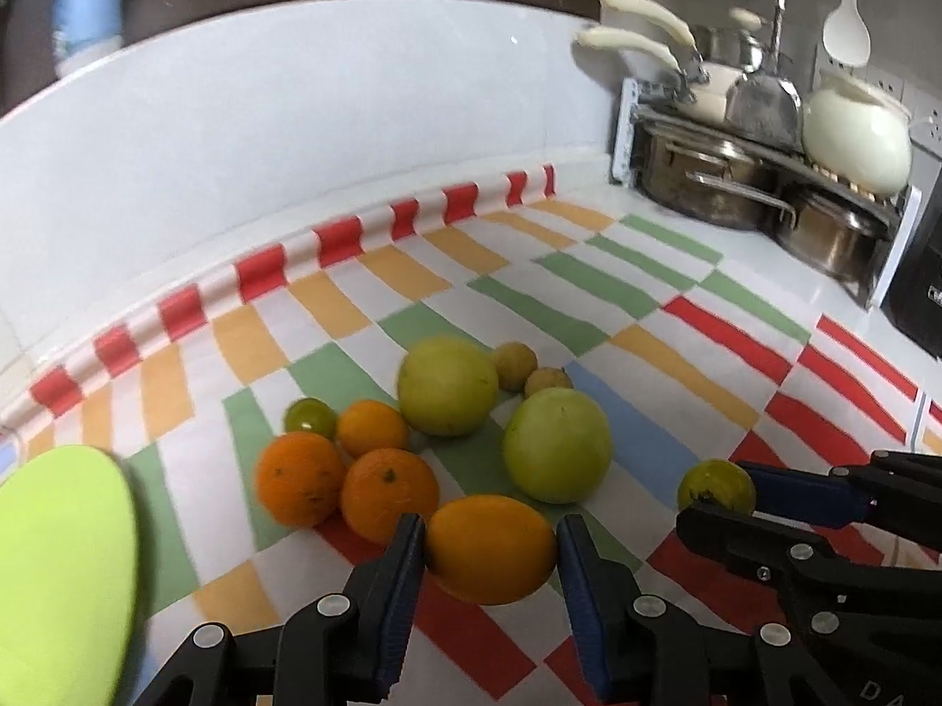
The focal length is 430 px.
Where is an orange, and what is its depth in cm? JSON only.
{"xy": [388, 482], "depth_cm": 15.7}
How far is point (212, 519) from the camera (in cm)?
17.6
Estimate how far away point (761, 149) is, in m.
0.35
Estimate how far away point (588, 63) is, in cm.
40.0
